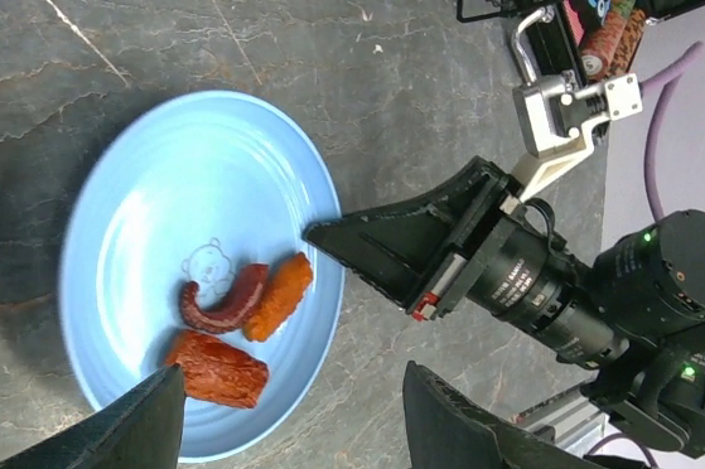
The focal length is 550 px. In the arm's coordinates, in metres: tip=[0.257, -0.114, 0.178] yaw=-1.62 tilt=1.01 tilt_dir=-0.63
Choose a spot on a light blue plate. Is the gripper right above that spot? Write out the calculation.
Light blue plate: pixel (208, 185)
Where the gripper would land: (91, 322)
Offset right in the picture: about 0.069 m
Offset up in the picture: about 0.070 m
Picture right, in the arm's axes = (cos(yaw), sin(yaw)) = (cos(-1.62), sin(-1.62)) = (-0.049, -0.999)
Picture up, in the arm's axes = (-sin(yaw), cos(yaw)) = (0.999, -0.049)
Move = offset right * picture right + offset up * picture up = 0.069 * (-0.049, -0.999) + 0.070 * (0.999, -0.049) = (0.067, -0.072) m
Target = tip + move = (0.257, -0.114) + (0.067, -0.072) = (0.324, -0.186) m
Distance to move = sqrt(0.067^2 + (-0.072)^2) = 0.098 m
Lined up (within 0.02 m)? 0.098 >= 0.02, so no
